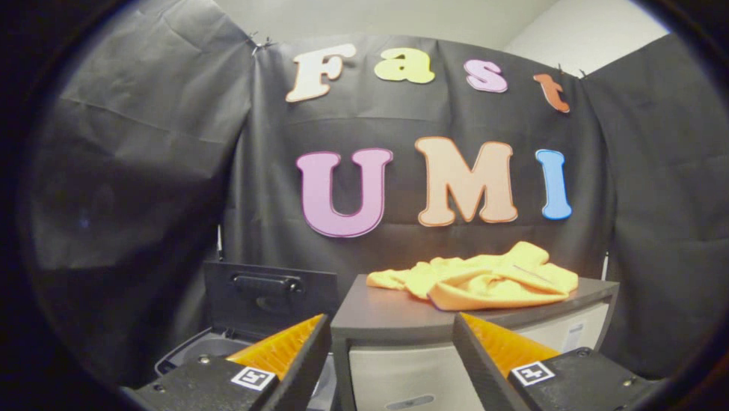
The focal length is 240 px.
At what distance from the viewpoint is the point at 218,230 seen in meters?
0.69

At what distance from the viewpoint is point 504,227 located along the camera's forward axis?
66.9cm

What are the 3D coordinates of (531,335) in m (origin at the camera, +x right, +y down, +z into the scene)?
(0.169, 0.155, 0.175)

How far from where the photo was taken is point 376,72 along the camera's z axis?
2.544ft

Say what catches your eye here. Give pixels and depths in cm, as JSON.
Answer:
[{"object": "dark-topped cabinet", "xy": [390, 317], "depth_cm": 21.1}]

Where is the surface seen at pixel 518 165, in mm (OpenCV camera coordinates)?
(503, -159, 687)

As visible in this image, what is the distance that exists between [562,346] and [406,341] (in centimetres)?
20.4

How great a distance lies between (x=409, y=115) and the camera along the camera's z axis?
731 millimetres

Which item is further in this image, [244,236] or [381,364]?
[244,236]

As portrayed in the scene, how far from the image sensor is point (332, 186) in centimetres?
73.8

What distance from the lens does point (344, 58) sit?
0.78m

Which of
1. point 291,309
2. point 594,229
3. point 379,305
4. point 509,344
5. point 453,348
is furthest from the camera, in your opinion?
point 594,229

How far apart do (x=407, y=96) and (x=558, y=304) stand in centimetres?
79.0

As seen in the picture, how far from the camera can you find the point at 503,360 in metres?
0.07

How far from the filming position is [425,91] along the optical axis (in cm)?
74.7

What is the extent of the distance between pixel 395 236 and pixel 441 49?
0.89 m

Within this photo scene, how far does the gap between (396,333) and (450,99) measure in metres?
0.82

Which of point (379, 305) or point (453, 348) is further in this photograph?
point (379, 305)
